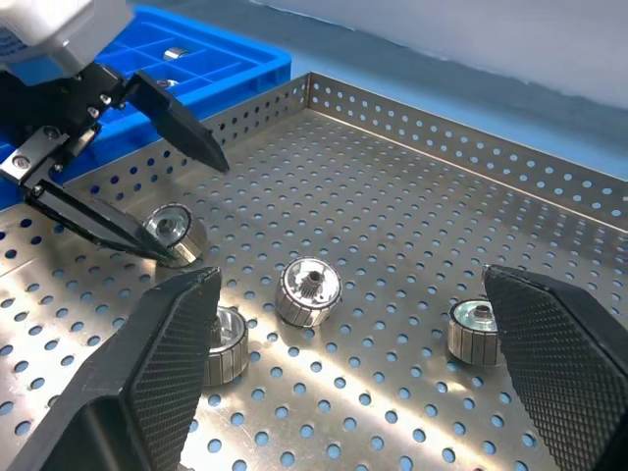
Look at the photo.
* **pixel x=396, y=213 depth:** 338 mm
* **pixel x=95, y=41 range from camera:** 156 mm
* **viewer distance to pixel x=451, y=314:** 230 mm
